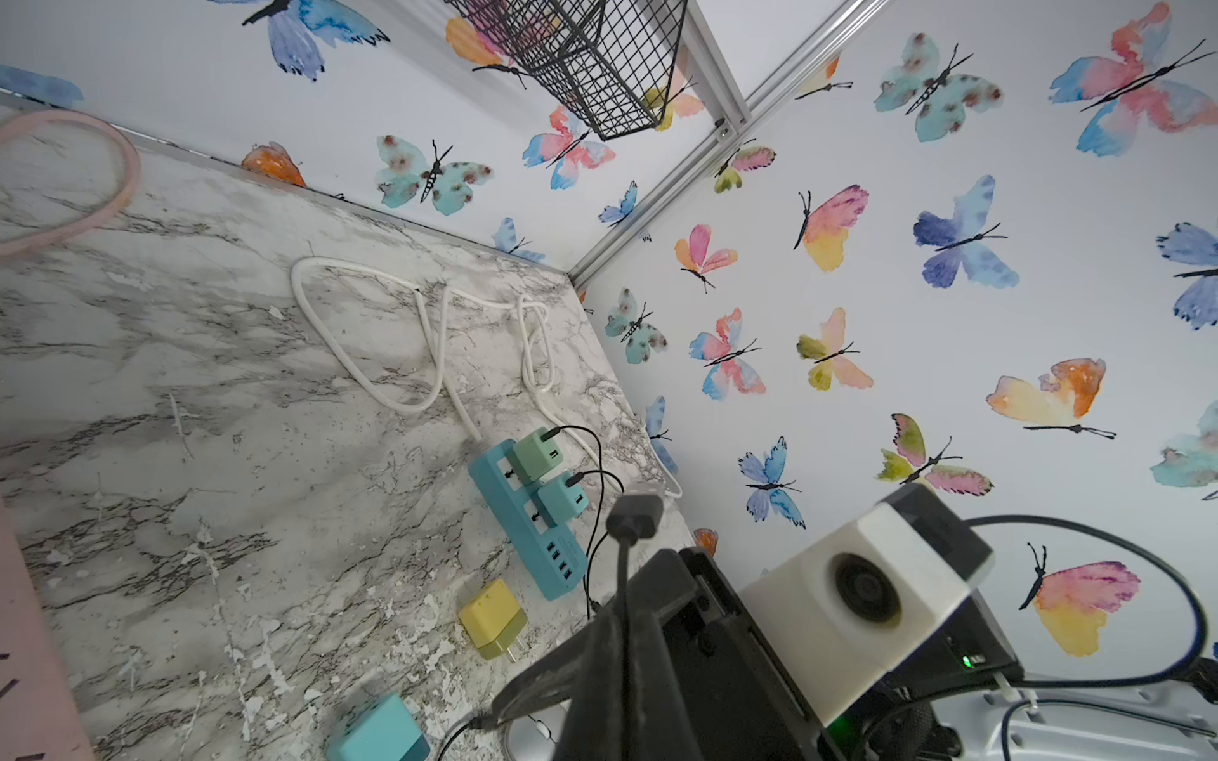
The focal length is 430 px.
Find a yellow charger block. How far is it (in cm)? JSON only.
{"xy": [492, 616], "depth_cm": 36.0}
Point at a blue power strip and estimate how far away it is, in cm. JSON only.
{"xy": [552, 553], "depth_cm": 43.8}
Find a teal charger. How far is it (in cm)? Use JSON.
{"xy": [382, 735], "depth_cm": 26.7}
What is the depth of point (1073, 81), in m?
0.53
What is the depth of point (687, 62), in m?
0.57
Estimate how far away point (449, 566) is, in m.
0.38
